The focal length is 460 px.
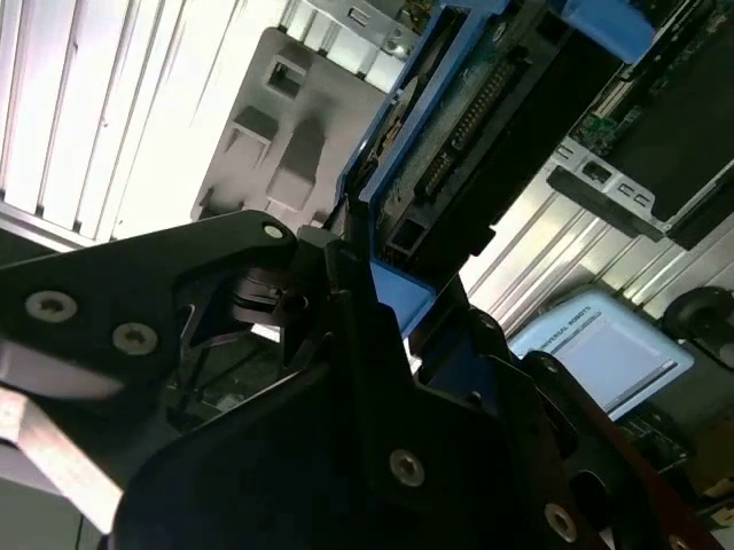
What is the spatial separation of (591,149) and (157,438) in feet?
1.547

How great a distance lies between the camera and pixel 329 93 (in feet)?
1.387

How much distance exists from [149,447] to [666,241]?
1.951ft

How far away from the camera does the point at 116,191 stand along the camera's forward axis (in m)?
0.484

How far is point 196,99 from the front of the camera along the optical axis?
0.432m

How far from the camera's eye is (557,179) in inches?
13.00

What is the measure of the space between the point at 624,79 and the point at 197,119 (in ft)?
1.310

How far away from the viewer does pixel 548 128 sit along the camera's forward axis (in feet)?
0.361

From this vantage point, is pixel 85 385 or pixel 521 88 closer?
pixel 85 385

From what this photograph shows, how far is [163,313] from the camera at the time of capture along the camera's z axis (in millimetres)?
76

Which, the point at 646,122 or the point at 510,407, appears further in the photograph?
the point at 646,122

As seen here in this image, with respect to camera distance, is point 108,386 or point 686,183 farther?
point 686,183

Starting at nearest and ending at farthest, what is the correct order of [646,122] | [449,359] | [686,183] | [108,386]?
[108,386]
[449,359]
[686,183]
[646,122]

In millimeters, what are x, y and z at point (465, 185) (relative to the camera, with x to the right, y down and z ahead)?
(26, -23, 120)

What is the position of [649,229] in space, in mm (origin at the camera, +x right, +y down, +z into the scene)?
(208, -31, 329)

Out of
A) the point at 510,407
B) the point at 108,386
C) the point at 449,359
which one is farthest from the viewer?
the point at 449,359

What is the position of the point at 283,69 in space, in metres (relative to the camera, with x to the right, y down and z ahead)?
(-0.072, -0.178, 0.397)

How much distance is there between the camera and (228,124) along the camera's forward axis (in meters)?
0.440

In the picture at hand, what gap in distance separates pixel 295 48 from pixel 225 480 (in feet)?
1.339

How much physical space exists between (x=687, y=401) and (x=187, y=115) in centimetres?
211.4

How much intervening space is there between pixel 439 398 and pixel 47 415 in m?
0.066

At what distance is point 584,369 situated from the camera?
1.921ft

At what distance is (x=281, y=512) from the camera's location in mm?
60
